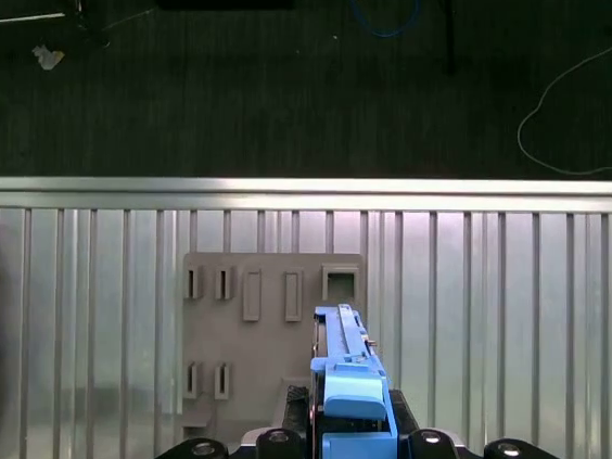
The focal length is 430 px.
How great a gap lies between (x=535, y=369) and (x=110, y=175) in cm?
127.9

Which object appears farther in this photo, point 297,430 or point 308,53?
point 308,53

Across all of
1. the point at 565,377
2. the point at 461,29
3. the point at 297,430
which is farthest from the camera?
the point at 461,29

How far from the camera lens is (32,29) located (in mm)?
1366

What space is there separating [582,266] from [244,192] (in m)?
0.402

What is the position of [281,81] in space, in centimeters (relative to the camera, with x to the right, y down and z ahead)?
(-7.6, -46.0, 133.3)

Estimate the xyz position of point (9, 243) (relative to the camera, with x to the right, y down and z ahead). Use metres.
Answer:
(-0.351, 0.017, 0.514)

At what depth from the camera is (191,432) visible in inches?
18.52

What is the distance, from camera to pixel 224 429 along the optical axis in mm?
489

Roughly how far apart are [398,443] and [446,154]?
1.297 meters

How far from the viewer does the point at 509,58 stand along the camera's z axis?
1.304 meters

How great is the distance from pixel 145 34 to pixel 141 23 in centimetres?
3.8

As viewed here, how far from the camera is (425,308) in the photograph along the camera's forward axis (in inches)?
19.41

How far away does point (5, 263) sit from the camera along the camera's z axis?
51.5cm

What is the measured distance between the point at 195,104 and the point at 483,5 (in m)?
0.952

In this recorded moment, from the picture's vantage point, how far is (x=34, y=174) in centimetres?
136.6

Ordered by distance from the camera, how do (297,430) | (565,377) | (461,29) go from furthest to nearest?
(461,29) → (565,377) → (297,430)

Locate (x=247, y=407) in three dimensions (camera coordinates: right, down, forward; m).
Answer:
(-0.066, 0.202, 0.489)

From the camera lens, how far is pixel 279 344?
0.488 meters

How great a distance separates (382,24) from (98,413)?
127.6 centimetres

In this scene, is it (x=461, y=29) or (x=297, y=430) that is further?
(x=461, y=29)

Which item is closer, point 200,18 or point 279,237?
point 279,237

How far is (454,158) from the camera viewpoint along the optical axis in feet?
4.297
